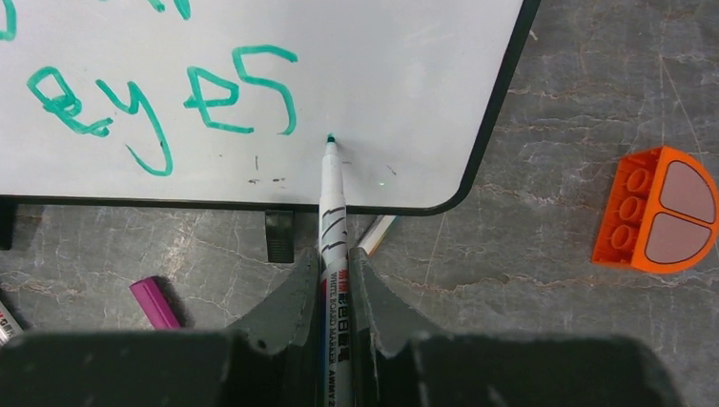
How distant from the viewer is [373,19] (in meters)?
0.141

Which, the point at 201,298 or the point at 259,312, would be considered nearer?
the point at 259,312

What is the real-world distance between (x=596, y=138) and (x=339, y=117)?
16.3 cm

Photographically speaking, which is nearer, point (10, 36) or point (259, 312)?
point (259, 312)

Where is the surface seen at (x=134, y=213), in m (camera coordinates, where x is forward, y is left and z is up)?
(0.217, 0.122, -0.005)

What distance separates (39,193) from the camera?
0.190 m

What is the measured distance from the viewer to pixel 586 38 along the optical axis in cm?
24.8

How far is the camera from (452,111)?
0.167 m

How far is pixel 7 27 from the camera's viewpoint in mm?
137

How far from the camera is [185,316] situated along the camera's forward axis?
21.5 centimetres

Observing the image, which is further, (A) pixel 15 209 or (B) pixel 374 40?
(A) pixel 15 209

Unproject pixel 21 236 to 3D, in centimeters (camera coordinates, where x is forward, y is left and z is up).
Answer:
(21.1, 18.2, -1.8)

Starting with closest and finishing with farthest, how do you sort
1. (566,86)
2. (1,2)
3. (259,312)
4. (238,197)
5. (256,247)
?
(259,312) → (1,2) → (238,197) → (256,247) → (566,86)

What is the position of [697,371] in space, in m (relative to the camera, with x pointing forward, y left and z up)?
(0.235, -0.188, -0.093)

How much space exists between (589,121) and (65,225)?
0.981 ft

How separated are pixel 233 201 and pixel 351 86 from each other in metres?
0.084

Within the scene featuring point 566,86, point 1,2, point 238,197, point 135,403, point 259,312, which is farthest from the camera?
point 566,86

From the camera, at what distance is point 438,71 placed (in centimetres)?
15.4

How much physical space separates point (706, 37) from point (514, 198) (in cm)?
15.3

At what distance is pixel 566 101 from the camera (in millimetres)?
243

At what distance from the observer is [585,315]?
0.233m

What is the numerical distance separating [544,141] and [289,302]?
20.0cm

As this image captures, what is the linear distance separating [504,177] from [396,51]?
0.387 feet
